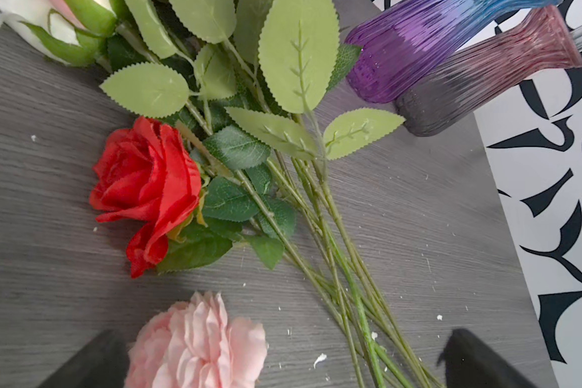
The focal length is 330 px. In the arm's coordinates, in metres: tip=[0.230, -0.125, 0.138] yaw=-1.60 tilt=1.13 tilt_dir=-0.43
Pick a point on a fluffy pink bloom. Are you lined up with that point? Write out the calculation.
Fluffy pink bloom: at (195, 381)
Spot straight below the gripper: (148, 358)
Offset right in the image ≈ 0.016 m
Offset up in the image ≈ -0.009 m
Image right, in the arm's axes = (cos(yaw), sin(yaw)) = (cos(-1.60), sin(-1.60)) = (-0.029, -1.000)
Image up, in the arm's axes = (-sin(yaw), cos(yaw)) = (1.000, -0.029)
Move = offset right × image right + offset up × image up = 0.016 × (-0.029, -1.000) + (-0.009) × (1.000, -0.029) = (-0.009, -0.016) m
Target = tip + move = (0.230, -0.125) + (-0.009, -0.016) = (0.221, -0.141) m
Length of the move = √((-0.009)² + (-0.016)²) = 0.018 m
Lined up (within 0.02 m)? 0.018 < 0.02, so yes
